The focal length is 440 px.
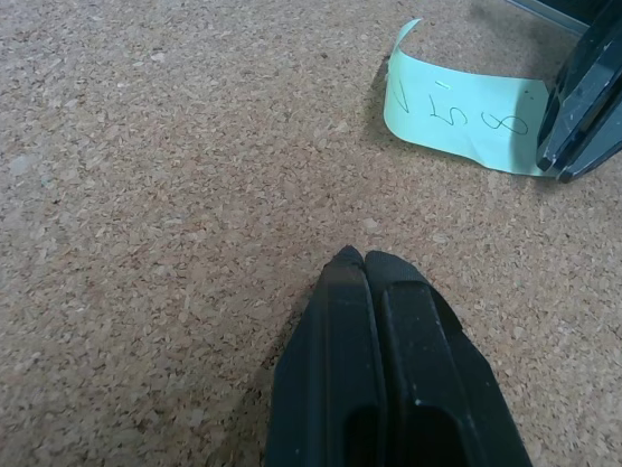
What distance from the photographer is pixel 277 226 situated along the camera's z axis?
11.2 centimetres

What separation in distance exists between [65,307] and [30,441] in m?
0.025

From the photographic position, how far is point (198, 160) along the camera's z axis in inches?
4.68

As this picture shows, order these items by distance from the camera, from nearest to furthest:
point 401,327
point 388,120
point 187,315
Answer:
point 401,327 → point 187,315 → point 388,120

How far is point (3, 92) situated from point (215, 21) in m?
0.070

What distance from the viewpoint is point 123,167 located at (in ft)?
0.372

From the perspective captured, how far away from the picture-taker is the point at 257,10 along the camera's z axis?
16.3 cm

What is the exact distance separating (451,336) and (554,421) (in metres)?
0.049

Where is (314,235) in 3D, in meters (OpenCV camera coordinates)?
(0.001, 0.001, 0.112)

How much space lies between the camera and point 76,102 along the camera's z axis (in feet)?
0.403

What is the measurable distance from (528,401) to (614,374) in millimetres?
27

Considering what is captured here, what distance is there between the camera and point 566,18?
17.9 centimetres

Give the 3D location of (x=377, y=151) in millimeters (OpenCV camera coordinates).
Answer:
(20, -25, 133)

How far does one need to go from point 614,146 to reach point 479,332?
7.3 cm

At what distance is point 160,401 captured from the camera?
0.085 metres

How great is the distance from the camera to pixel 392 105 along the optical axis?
5.57 inches

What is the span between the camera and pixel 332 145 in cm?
13.1

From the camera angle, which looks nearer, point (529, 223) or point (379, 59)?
point (529, 223)

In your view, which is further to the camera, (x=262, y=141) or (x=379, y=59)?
(x=379, y=59)

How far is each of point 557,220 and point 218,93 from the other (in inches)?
4.33

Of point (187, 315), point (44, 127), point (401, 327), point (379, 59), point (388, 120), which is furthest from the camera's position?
point (379, 59)

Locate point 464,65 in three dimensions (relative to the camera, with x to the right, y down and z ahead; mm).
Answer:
(60, -65, 168)

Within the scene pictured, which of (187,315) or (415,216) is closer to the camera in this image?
(187,315)
